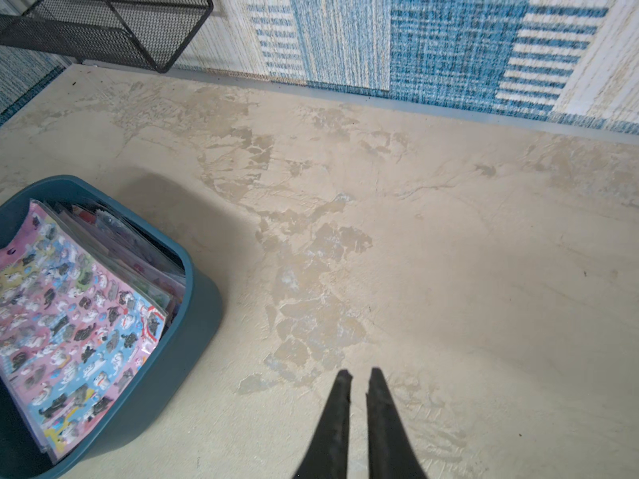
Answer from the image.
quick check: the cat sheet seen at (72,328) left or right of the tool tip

Confirmed: left.

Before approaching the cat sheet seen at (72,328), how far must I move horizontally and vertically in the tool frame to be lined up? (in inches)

It's 9.2 in to the left and 2.8 in down.

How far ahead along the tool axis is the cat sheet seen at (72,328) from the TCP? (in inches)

3.9 in from the fingertips.

